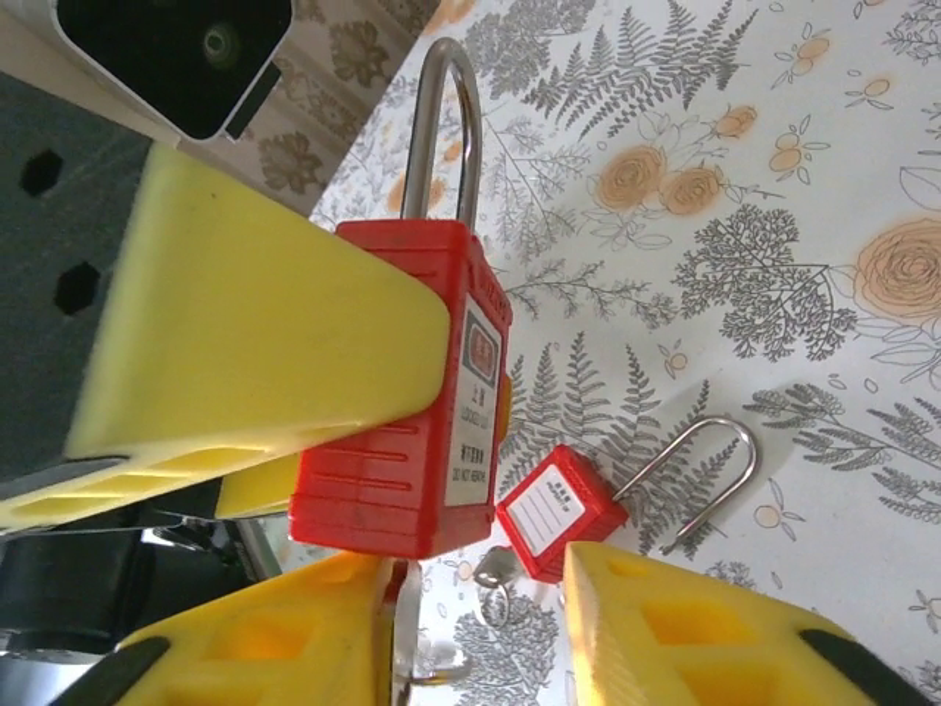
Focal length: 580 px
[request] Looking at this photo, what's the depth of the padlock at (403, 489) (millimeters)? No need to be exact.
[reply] 71 millimetres
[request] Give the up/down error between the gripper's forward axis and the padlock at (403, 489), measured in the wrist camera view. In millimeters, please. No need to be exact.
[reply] 27 millimetres up
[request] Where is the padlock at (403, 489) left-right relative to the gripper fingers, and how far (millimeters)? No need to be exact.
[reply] 10 millimetres left
